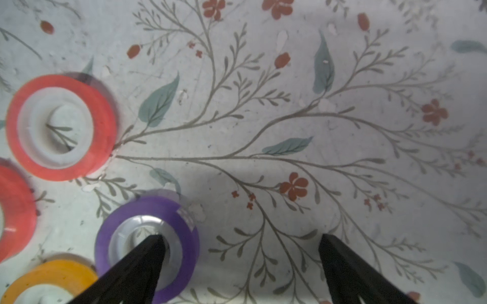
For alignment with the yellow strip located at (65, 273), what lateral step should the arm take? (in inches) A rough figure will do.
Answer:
left by 4
